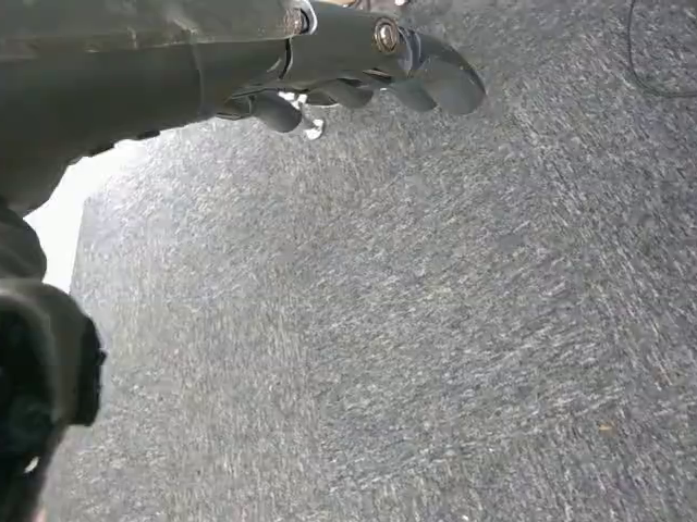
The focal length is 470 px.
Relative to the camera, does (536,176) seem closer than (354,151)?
Yes

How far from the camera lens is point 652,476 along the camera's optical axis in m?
0.474

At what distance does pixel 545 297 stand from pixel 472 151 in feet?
0.914

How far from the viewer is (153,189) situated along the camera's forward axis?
1549mm

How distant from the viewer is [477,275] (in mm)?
683

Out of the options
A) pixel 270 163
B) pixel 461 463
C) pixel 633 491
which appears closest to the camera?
pixel 633 491

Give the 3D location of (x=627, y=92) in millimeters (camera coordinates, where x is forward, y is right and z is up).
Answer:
(610, 379, 229)

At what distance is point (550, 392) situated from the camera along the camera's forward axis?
1.868 feet

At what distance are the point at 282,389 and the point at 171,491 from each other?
428mm

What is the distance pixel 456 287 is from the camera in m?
0.703

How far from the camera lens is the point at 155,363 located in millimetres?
1273

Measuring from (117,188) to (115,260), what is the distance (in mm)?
310

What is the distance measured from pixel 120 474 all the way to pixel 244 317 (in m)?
0.608

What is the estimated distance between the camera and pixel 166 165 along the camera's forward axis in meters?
1.539

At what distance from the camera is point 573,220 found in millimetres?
609

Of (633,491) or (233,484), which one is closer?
(633,491)

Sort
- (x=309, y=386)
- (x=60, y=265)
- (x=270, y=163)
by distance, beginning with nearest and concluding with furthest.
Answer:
(x=309, y=386)
(x=270, y=163)
(x=60, y=265)

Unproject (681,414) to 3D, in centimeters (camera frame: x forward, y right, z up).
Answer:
(47.1, 35.1, -16.3)

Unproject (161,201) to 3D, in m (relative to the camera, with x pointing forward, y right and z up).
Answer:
(1.489, -0.585, 0.187)

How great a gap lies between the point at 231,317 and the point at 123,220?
31.66 inches

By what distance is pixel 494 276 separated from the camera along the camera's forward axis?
0.665 meters

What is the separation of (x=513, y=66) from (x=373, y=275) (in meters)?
0.421

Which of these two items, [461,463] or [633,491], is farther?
[461,463]
